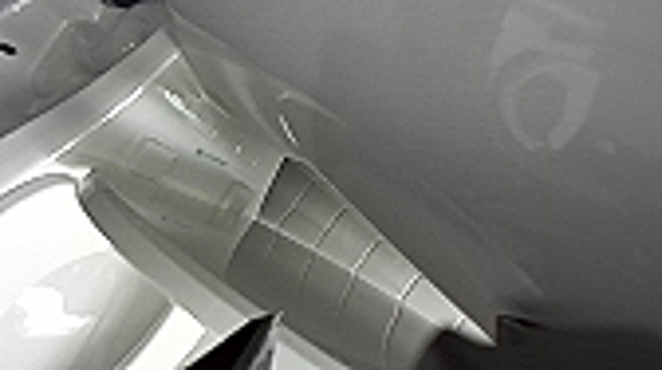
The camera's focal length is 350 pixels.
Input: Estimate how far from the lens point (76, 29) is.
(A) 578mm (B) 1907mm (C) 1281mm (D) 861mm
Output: (A) 578mm
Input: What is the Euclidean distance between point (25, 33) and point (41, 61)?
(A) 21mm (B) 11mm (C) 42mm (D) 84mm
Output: (C) 42mm
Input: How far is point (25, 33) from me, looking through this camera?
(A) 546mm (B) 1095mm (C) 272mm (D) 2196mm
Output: (A) 546mm
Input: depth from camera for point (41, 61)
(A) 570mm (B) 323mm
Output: (A) 570mm
